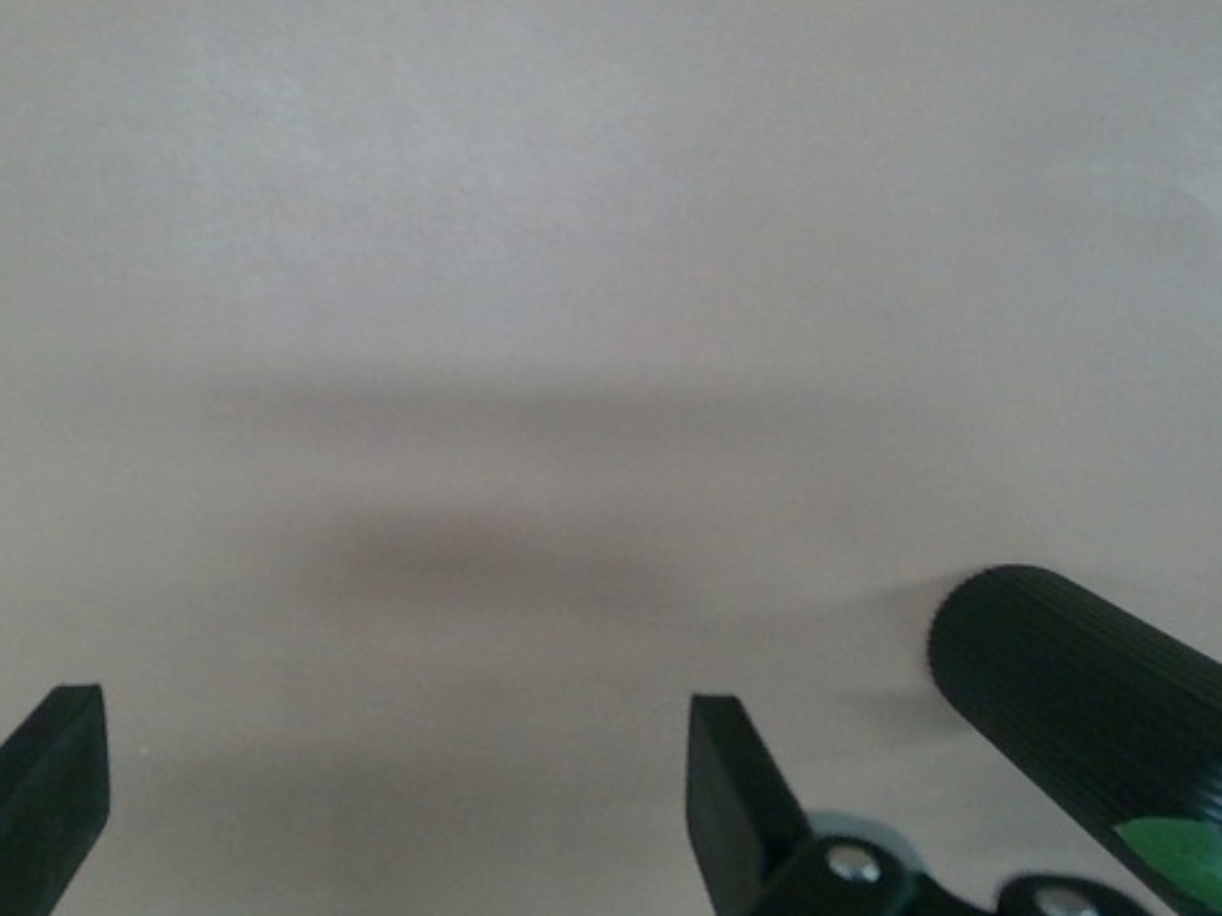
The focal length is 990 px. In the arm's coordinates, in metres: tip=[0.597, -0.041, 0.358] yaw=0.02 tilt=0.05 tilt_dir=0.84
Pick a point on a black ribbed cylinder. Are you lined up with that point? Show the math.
Black ribbed cylinder: pixel (1131, 725)
Spot straight below the gripper: (422, 410)
Gap right in the picture ~ 0.292 m
Gap up in the picture ~ -0.117 m
Picture right, in the arm's axes = (cos(yaw), sin(yaw)) = (cos(0.02), sin(0.02)) = (1.000, 0.020)
Picture up, in the arm's axes = (-sin(yaw), cos(yaw)) = (-0.020, 1.000)
Move = gap right * picture right + gap up * picture up = 0.292 * (1.000, 0.020) + (-0.117) * (-0.020, 1.000) = (0.294, -0.111) m
Goal = tip + move = (0.597, -0.041) + (0.294, -0.111) = (0.891, -0.152) m
Length of the move = sqrt(0.294**2 + (-0.111)**2) = 0.314 m
Lined up (within 0.02 m)? 0.314 >= 0.02, so no
